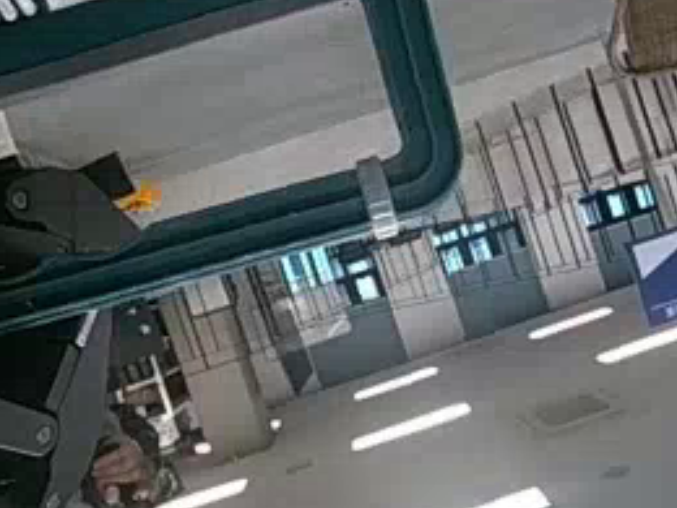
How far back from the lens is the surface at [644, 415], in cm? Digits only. 387.9
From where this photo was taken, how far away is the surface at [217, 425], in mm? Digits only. 6773
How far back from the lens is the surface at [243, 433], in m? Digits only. 6.761
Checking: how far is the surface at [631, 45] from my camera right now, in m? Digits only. 1.748
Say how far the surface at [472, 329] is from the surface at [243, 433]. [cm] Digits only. 371.1
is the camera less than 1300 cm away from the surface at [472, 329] Yes.
